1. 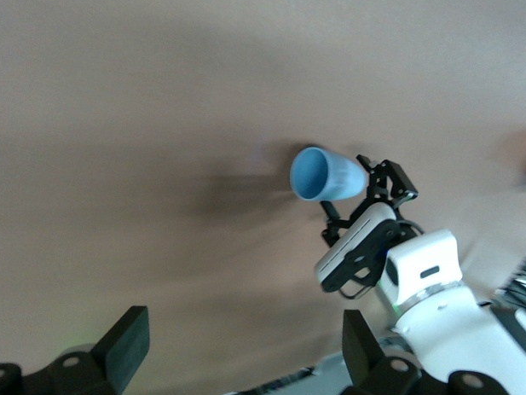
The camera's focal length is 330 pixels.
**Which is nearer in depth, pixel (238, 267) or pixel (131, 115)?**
Pixel (131, 115)

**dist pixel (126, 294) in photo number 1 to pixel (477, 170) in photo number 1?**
32.6 inches

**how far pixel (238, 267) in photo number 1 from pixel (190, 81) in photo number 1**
12.9 inches

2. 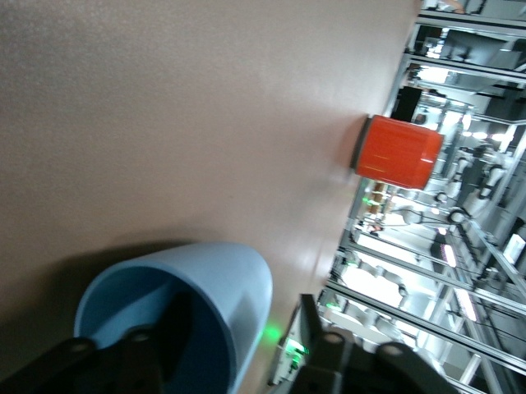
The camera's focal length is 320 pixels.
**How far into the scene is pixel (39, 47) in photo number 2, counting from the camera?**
3.6 inches

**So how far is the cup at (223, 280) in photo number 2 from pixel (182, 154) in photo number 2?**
2.9 inches

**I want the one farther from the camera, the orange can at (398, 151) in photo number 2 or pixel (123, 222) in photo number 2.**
The orange can at (398, 151) in photo number 2

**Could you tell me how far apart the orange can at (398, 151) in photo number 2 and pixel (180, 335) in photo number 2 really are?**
32.1 inches

